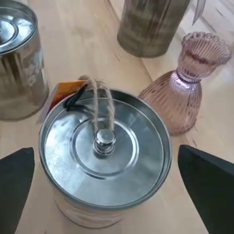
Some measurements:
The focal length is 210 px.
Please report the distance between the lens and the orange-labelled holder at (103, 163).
11.7 cm, roughly.
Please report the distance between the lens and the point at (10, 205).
7.4 cm, roughly.
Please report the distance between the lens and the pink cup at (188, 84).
20.7 cm, roughly.
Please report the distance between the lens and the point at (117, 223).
17.9 cm, roughly.
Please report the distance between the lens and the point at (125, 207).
10.3 cm, roughly.
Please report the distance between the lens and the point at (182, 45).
18.3 cm, roughly.
